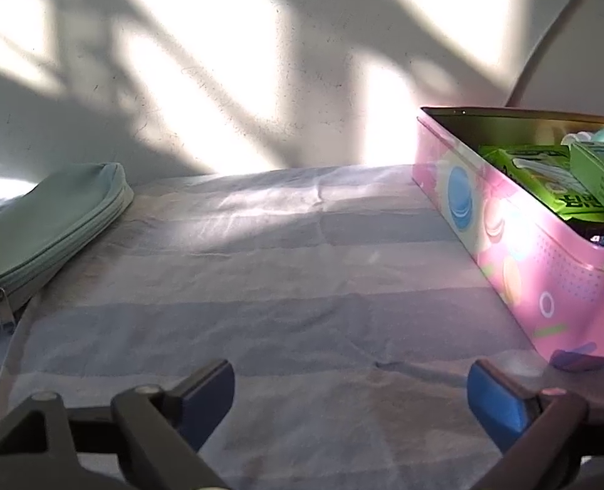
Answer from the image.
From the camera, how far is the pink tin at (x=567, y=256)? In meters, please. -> 0.193
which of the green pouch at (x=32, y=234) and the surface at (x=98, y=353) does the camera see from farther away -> green pouch at (x=32, y=234)
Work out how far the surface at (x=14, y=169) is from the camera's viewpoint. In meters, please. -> 0.476
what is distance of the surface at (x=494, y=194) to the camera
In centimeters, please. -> 26.7
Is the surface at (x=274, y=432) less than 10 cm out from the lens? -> No.
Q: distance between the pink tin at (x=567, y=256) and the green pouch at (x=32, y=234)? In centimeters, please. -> 36.2
